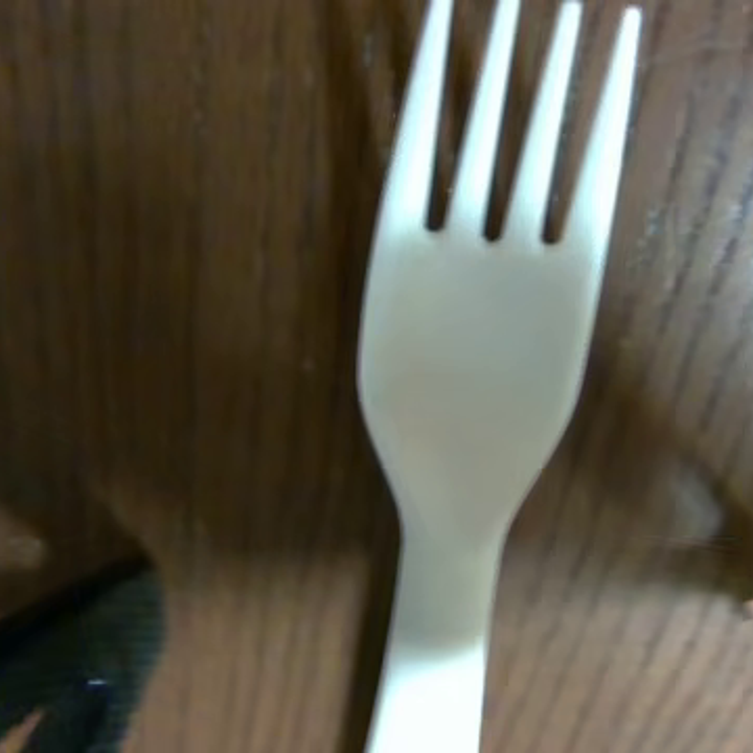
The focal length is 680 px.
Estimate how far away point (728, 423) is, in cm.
8.9
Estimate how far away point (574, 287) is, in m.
0.08
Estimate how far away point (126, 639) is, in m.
0.09
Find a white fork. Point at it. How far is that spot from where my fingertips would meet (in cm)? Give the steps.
Where the fingertips would meet: at (467, 623), depth ≈ 9.5 cm
White fork: at (477, 304), depth ≈ 8.0 cm
Ahead = object depth - fingertip depth = 8.0 - 9.5 = -1.5 cm
Right of the fingertips ≈ 0.1 cm
Down from the fingertips ≈ -4.3 cm
Total distance = √(ahead² + right² + down²) = √((-1.5)² + 0.1² + (-4.3)²) = 4.6 cm
